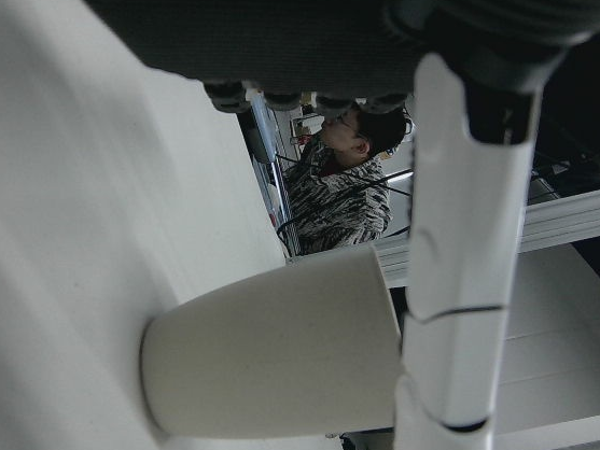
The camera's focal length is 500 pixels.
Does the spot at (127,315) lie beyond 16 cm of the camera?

Yes

